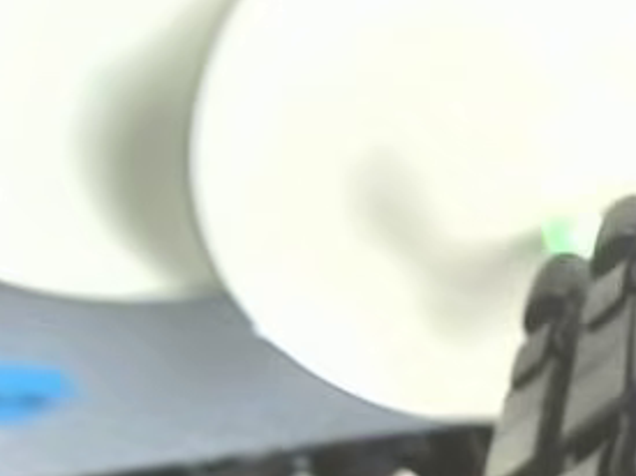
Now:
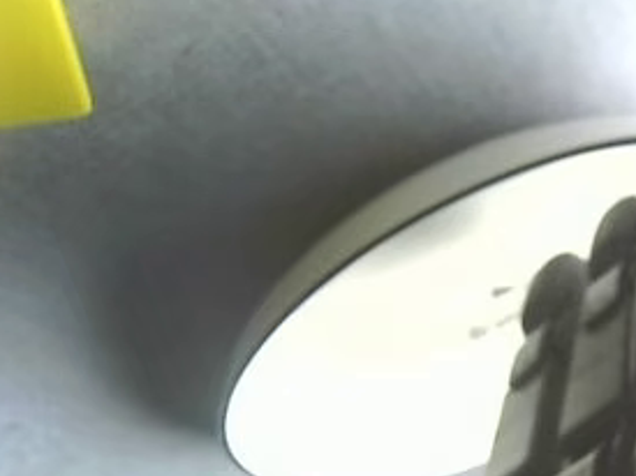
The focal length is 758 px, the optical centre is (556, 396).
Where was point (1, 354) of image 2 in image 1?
out of view
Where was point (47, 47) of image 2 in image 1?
out of view
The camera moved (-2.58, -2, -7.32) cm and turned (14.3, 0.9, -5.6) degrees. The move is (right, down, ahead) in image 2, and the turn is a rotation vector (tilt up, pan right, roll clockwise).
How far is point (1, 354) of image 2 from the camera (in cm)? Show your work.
Match in image 1: out of view, so can't triangulate
Depth by eye ≈ 18.6 cm
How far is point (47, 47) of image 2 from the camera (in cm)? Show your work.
Match in image 1: out of view, so can't triangulate
Depth by eye ≈ 11.3 cm
